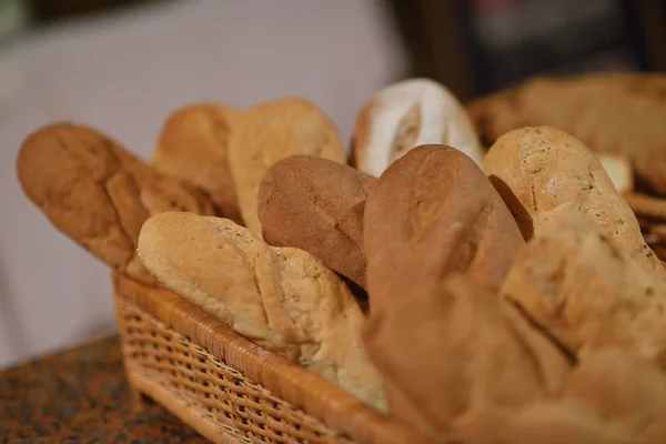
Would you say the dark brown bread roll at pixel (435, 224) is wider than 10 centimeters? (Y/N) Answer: N
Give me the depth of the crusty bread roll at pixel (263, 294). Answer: Approximately 64.3 centimeters
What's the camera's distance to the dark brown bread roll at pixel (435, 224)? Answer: Approximately 62.0 centimeters
